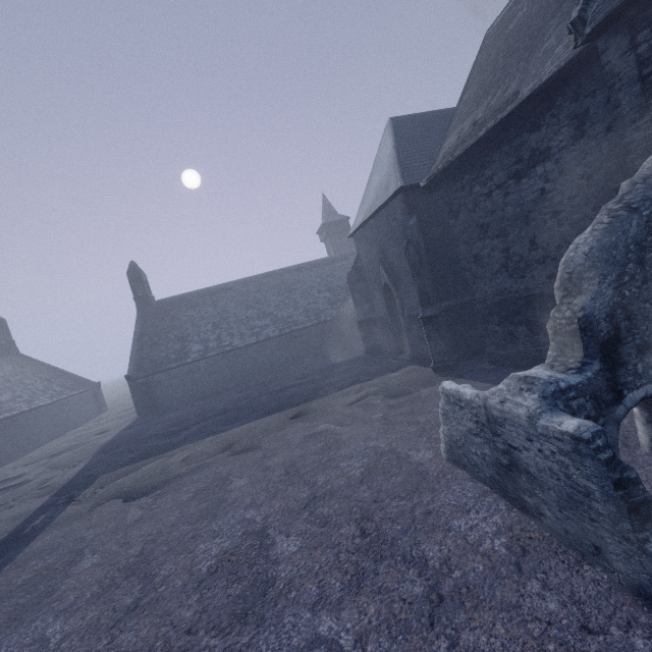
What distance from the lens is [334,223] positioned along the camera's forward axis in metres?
46.0

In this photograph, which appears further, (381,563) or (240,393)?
(240,393)

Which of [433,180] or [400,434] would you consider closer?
[400,434]

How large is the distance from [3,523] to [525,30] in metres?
21.6

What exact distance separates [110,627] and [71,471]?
1279 centimetres

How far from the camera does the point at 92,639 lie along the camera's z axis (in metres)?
4.78

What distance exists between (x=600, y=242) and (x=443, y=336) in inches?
328

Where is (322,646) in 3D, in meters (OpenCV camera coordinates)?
(-0.04, 3.64, 3.70)

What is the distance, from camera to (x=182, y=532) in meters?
6.92

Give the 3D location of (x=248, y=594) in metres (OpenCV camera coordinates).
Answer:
(-1.14, 3.91, 4.75)

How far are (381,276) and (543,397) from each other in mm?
13350

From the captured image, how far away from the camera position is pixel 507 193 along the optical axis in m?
9.19

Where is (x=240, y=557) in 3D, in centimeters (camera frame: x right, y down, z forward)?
(-146, 397, 559)

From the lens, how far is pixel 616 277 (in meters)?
4.30

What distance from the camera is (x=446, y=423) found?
6320 mm

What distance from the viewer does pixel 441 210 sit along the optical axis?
13.9 m

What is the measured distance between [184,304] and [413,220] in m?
23.8

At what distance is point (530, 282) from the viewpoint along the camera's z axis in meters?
9.36

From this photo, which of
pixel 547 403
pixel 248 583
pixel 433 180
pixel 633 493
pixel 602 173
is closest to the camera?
pixel 633 493

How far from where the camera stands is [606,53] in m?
5.70

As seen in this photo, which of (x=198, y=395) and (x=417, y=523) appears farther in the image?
(x=198, y=395)

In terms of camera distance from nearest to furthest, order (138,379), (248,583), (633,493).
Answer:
(633,493) → (248,583) → (138,379)

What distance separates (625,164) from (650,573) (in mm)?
7130
